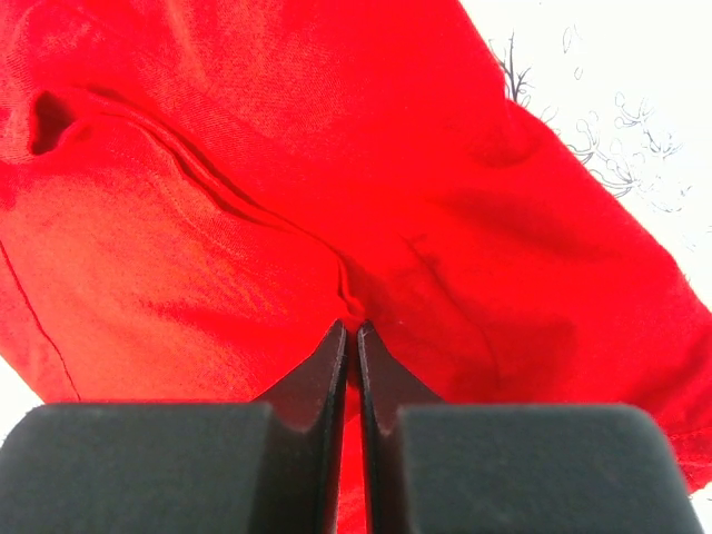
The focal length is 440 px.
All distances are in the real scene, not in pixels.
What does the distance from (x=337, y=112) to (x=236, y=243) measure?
5.5 cm

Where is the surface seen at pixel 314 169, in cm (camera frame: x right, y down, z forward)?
(-1.3, -3.2, 13.5)

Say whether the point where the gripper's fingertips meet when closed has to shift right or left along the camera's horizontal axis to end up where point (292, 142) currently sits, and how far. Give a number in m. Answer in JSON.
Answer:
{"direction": "left", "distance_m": 0.018}

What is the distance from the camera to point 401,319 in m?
0.144

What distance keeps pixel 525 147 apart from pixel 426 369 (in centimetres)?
7.6

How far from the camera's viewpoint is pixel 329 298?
14.5 centimetres

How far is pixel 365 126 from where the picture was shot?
12.7 centimetres

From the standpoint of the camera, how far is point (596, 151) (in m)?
0.122

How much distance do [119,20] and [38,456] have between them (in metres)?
0.150

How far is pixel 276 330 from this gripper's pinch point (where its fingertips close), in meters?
0.028

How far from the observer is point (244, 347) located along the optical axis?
0.526ft

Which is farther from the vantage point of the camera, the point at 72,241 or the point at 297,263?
the point at 72,241

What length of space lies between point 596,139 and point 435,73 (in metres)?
0.049

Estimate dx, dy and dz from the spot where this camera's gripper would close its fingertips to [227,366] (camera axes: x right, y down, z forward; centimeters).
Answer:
(-4.7, 1.6, 1.3)

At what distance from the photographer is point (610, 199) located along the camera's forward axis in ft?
0.397

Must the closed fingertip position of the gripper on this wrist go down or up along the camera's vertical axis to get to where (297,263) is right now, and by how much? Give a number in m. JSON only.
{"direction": "up", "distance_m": 0.022}

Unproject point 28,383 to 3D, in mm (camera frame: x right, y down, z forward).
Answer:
(-161, 55, 212)

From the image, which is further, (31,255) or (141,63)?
(31,255)

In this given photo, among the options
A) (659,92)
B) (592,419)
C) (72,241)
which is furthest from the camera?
(72,241)

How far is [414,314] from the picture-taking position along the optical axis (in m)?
0.142

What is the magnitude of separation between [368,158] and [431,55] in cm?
3.3

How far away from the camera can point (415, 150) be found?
0.127m

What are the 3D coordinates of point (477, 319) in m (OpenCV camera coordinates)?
(0.038, 0.015, 0.136)

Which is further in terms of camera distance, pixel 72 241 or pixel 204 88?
pixel 72 241

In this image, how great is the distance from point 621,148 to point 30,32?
186 mm

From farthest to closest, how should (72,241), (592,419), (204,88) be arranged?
(72,241), (204,88), (592,419)

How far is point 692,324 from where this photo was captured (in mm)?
122
